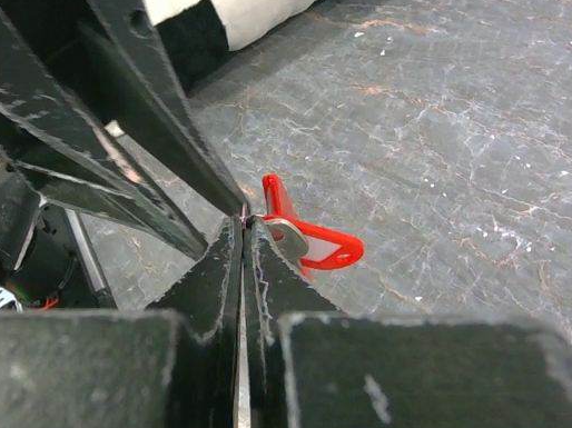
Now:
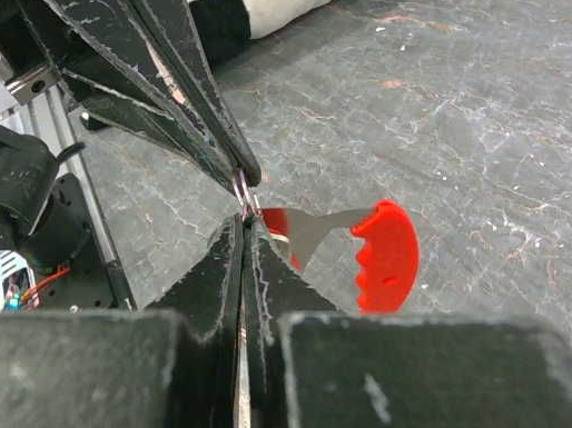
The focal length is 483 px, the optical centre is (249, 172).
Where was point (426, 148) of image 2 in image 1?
[412, 155]
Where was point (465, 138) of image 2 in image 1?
[450, 143]
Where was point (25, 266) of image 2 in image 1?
[12, 299]
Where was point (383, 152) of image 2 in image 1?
[369, 162]
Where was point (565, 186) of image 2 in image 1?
[553, 187]
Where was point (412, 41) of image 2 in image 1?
[391, 45]
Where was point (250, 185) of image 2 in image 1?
moved
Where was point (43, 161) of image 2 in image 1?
[20, 191]
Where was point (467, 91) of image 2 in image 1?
[450, 94]
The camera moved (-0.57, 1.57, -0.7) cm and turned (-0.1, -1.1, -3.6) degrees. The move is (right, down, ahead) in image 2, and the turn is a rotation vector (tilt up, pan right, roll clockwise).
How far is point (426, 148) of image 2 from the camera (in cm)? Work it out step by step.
In image 1: (412, 155)
Lens distortion: small
Without the rotation = (412, 155) rotated by (0.1, 1.1, 3.6) degrees = (423, 165)
Disparity in y = 165 - 148 = 17 px
Pixels from centre = 165 - 172 = -7 px
Depth = (focal length * move down - pixels from centre * move ahead) / disparity = (483 * 1.57 - (-7) * (-0.7)) / 17 = (758.31 - 4.9) / 17 = 753.41 / 17 = 44.3 cm
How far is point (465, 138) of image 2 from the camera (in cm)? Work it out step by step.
In image 1: (450, 143)
Lens distortion: small
Without the rotation = (450, 143) rotated by (0.1, 1.1, 3.6) degrees = (462, 155)
Disparity in y = 155 - 138 = 17 px
Pixels from centre = 155 - 172 = -17 px
Depth = (focal length * move down - pixels from centre * move ahead) / disparity = (483 * 1.57 - (-17) * (-0.7)) / 17 = (758.31 - 11.9) / 17 = 746.41 / 17 = 43.9 cm
